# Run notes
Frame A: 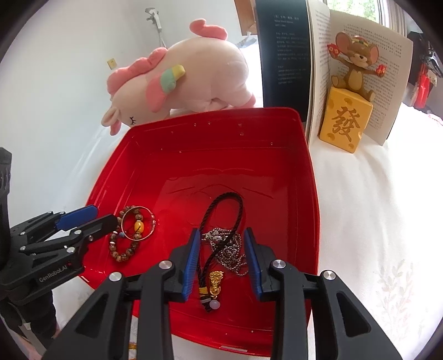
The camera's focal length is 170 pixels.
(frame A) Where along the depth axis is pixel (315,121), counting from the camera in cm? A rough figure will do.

about 19 centimetres

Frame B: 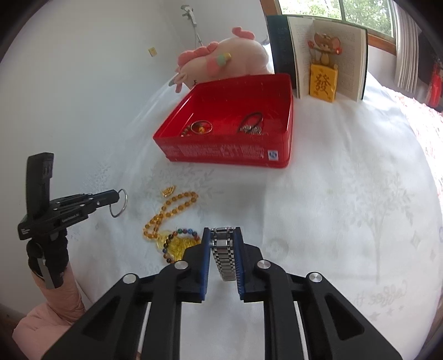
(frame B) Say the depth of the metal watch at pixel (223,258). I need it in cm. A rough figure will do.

about 11 centimetres

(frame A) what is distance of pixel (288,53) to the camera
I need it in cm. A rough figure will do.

about 15 centimetres

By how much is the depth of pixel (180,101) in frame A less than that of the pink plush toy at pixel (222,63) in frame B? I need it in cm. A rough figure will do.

10 centimetres

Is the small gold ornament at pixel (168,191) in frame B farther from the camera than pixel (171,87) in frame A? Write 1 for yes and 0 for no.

1

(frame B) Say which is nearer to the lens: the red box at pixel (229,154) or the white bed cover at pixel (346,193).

the white bed cover

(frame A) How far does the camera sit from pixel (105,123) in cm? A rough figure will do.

about 25 centimetres

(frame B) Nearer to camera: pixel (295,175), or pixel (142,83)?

pixel (295,175)

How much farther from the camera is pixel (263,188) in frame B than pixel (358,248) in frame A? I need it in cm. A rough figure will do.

12 centimetres

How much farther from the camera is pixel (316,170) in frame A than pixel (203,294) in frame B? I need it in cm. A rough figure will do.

14 centimetres

